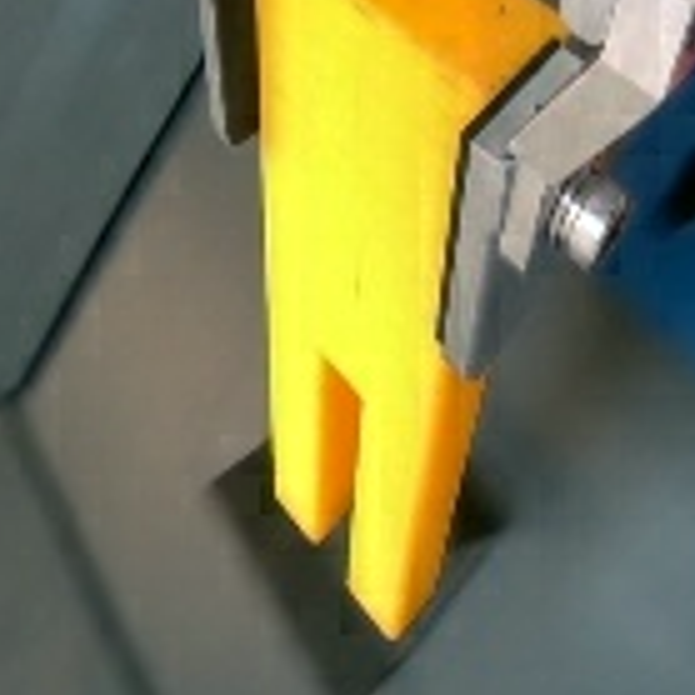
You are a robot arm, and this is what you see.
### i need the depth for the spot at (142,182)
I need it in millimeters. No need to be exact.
513

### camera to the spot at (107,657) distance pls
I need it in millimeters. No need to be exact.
485

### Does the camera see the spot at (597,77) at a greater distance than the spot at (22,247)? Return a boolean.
false

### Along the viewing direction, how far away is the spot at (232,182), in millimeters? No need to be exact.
479

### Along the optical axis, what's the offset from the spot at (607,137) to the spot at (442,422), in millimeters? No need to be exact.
70

